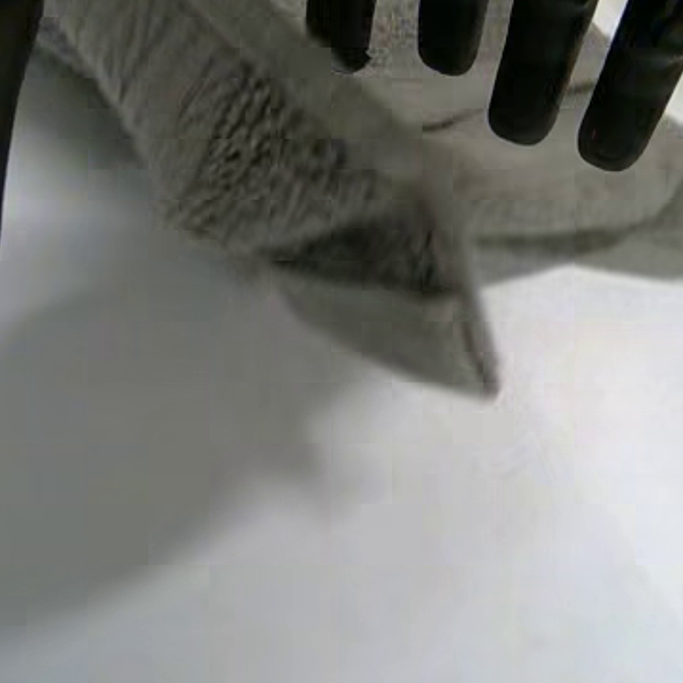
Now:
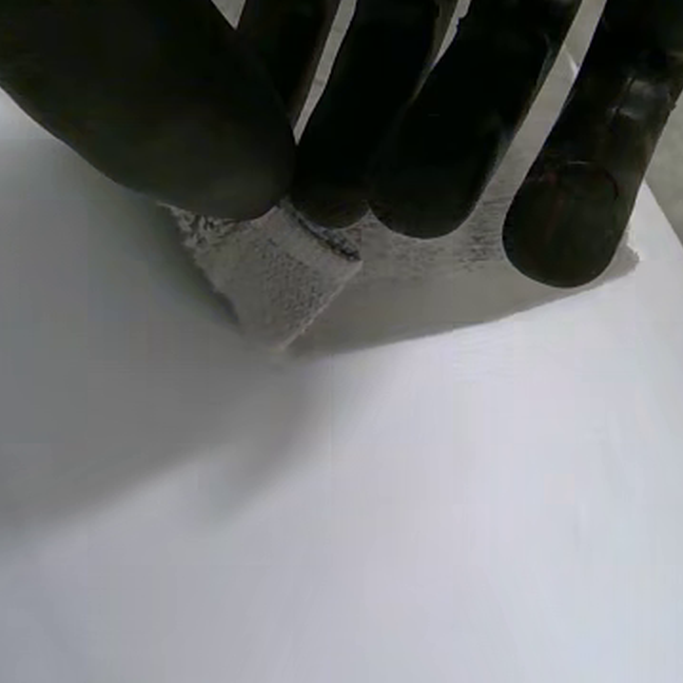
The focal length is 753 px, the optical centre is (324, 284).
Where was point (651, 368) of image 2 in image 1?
out of view
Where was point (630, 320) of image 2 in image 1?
out of view
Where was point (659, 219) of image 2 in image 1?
out of view
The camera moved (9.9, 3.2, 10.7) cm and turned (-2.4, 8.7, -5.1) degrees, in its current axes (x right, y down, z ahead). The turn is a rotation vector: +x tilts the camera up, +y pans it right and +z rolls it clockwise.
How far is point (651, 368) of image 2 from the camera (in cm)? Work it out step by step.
In image 1: out of view, so can't triangulate
Depth by eye ≈ 38.2 cm
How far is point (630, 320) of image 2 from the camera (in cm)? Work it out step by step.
In image 1: out of view, so can't triangulate
Depth by eye ≈ 39.2 cm
